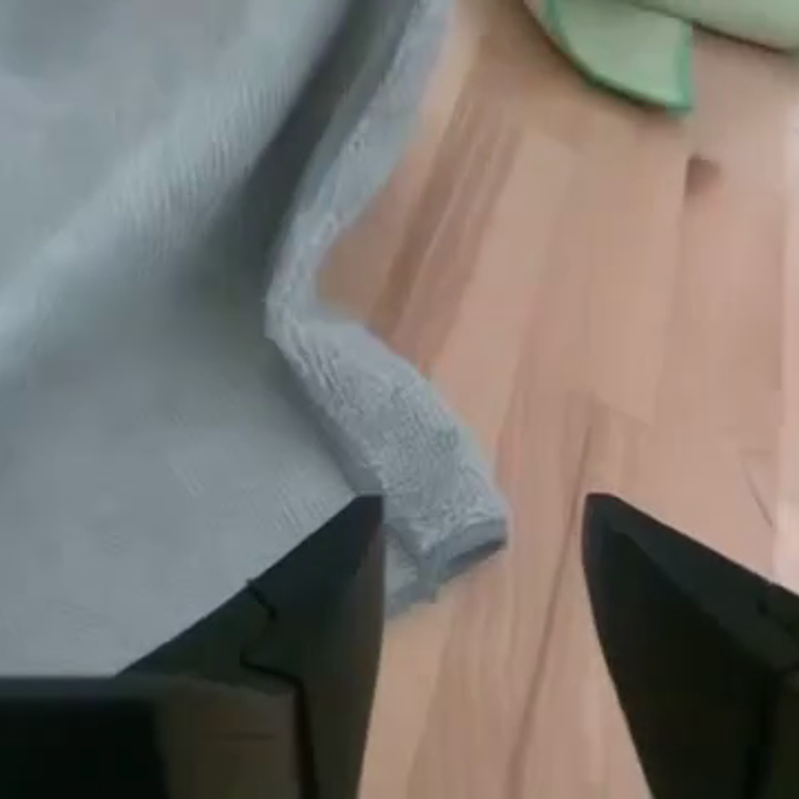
After going 3.1 centimeters forward, am I still short of the rolled hem at (396, 453)? Answer yes or no.
yes
Tell me whether the rolled hem at (396, 453) is left or right of the end effector.
left
